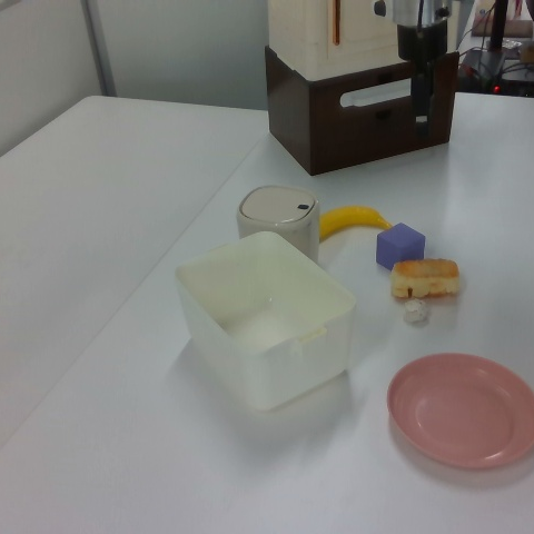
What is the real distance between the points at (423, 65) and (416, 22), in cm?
6.6
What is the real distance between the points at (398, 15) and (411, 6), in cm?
2.6
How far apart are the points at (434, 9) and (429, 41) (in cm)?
4.8
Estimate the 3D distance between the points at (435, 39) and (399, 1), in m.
0.078
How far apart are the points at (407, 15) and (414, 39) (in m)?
0.039
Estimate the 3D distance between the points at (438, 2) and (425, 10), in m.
0.022
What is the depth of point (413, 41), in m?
1.025
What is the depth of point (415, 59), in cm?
103.8
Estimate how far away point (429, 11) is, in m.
0.989
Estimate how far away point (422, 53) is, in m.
1.030
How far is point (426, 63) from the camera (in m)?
1.038
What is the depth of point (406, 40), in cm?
103.1
